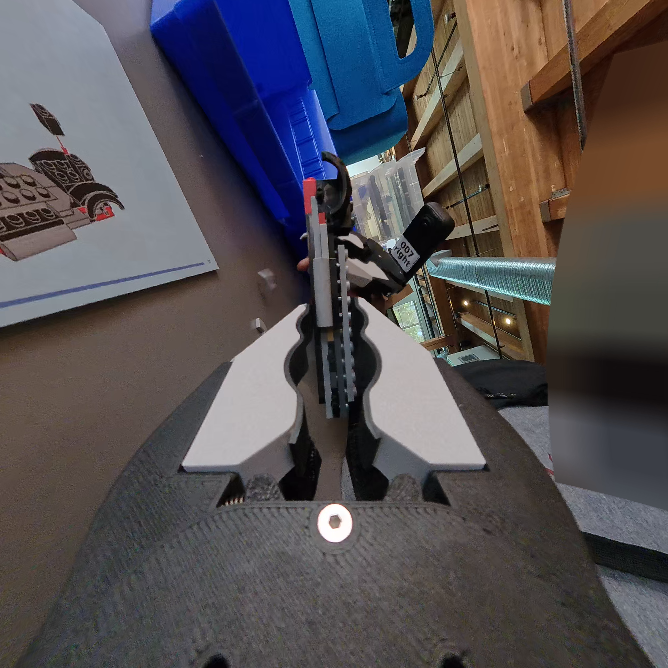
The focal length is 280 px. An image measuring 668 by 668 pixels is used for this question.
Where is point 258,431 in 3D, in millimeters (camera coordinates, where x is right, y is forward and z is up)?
(-19, 71, -25)

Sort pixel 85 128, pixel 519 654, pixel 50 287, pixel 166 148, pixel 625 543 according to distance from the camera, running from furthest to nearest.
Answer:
pixel 625 543 → pixel 166 148 → pixel 85 128 → pixel 50 287 → pixel 519 654

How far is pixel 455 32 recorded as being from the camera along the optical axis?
438.3cm

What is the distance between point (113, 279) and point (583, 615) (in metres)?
0.14

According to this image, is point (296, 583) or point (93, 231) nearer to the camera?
point (296, 583)

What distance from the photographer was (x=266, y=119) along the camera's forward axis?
0.24 metres

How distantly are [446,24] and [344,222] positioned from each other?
6775 mm

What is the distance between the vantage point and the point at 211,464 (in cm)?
6.4

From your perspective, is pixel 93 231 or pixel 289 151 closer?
pixel 93 231

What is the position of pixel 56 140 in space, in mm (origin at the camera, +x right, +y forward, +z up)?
(-95, 96, 66)

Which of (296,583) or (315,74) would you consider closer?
(296,583)

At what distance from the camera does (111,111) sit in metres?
0.13

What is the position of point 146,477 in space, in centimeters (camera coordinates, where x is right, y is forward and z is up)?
(-4.1, 6.1, -3.1)

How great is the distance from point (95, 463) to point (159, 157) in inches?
6.11

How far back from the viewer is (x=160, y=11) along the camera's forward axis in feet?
0.65

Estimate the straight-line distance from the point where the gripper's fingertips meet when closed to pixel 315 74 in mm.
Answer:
577

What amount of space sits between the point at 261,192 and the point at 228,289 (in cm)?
18.2

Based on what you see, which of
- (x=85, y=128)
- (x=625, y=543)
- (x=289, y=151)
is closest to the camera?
(x=85, y=128)

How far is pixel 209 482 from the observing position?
6.0 cm

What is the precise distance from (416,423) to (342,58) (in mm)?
665

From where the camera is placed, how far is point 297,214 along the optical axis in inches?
13.28

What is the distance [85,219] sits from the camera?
0.10 m

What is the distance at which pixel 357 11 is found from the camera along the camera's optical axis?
47.2 cm

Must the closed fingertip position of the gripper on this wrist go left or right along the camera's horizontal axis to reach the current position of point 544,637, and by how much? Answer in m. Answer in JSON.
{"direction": "right", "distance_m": 0.029}

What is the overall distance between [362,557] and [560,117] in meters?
4.64

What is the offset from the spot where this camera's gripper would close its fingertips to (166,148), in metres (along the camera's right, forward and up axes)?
(-0.099, 0.014, 0.094)

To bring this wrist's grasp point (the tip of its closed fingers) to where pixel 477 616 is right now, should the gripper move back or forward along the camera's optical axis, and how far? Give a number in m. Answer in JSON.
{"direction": "back", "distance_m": 0.112}
